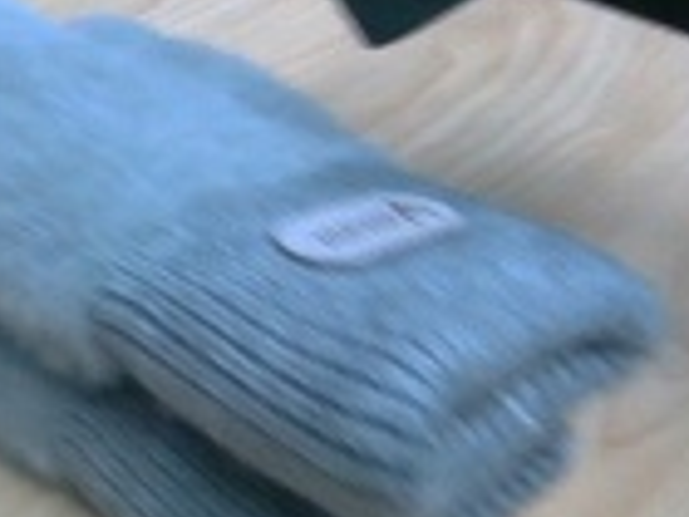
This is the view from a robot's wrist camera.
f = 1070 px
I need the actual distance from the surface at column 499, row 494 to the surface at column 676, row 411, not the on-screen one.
6.8 centimeters
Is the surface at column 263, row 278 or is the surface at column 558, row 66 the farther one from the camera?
the surface at column 558, row 66
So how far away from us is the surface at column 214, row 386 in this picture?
16.8 centimeters
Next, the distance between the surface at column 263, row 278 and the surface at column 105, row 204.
3.6 centimeters
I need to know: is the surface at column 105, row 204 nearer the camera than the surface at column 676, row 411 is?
yes
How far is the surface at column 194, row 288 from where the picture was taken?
17.3 centimeters
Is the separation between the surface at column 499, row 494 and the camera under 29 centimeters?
yes
